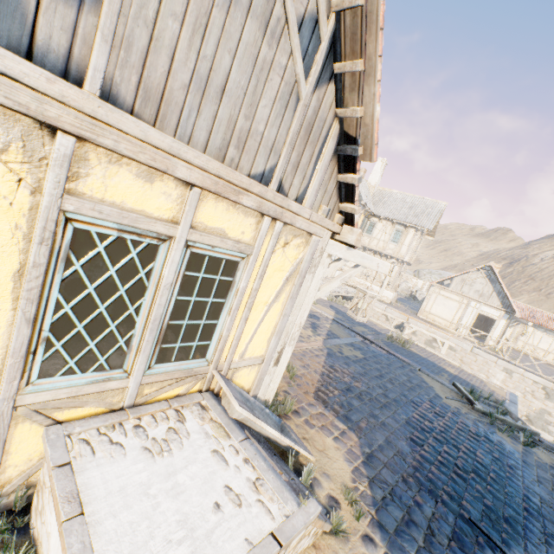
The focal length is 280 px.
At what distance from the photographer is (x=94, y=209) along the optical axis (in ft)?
5.98

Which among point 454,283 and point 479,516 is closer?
point 479,516

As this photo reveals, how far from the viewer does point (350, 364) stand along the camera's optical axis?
766 cm

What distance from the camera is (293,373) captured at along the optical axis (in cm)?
567

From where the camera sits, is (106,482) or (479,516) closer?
(106,482)

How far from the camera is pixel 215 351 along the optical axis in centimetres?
315

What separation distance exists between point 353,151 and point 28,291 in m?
3.19

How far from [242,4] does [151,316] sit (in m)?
2.50

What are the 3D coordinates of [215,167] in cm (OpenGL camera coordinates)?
(-50, 91, -229)

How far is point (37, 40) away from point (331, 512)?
4544mm

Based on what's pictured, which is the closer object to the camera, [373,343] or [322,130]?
[322,130]

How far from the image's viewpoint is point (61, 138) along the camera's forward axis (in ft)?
5.18

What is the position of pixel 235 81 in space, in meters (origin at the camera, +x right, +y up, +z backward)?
(-0.33, 1.54, -2.18)

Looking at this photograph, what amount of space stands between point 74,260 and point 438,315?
2604 cm

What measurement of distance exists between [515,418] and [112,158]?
11.2m

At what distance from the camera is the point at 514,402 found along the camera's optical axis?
32.7ft

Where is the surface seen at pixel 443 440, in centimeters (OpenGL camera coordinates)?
(340, -332, -564)

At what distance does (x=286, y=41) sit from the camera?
2346 millimetres

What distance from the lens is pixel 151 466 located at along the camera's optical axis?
215cm

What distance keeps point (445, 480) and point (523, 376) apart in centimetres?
1846

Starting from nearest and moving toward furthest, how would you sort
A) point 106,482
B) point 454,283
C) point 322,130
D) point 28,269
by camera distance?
point 28,269 < point 106,482 < point 322,130 < point 454,283

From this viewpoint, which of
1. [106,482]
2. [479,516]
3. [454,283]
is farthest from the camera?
[454,283]

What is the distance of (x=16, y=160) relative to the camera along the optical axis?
4.98ft
